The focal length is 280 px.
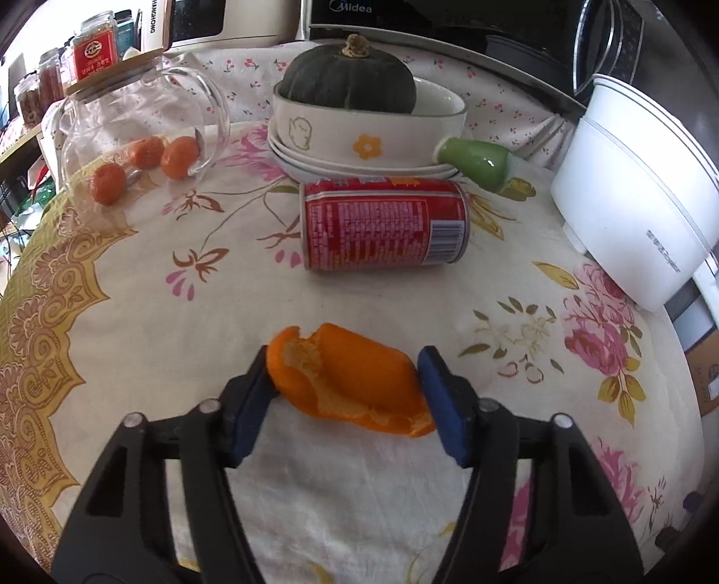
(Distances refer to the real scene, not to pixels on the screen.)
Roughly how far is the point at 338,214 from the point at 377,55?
133mm

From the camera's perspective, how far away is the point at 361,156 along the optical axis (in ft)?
0.497

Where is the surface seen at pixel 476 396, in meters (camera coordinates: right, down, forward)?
(0.041, 0.036, 0.077)

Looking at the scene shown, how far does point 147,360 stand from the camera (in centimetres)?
10.9

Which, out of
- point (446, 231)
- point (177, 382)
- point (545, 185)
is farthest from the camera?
point (545, 185)

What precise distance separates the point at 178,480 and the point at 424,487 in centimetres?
10.7

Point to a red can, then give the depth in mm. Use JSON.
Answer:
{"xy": [384, 225], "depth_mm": 126}

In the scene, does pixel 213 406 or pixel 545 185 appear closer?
pixel 213 406

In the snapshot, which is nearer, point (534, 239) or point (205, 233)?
point (205, 233)

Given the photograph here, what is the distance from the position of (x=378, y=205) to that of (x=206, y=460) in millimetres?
119

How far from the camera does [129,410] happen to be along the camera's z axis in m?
0.091

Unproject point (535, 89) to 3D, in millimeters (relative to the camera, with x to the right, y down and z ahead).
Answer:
(258, -266, 241)

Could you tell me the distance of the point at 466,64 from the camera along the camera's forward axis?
22.8cm

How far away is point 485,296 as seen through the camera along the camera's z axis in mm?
155

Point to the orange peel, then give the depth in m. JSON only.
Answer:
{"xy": [348, 382], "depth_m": 0.096}

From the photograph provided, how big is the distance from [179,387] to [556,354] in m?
0.212

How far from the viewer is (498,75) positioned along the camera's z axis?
0.236m

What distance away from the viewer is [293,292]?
5.72 inches

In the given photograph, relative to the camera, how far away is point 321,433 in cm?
10.4
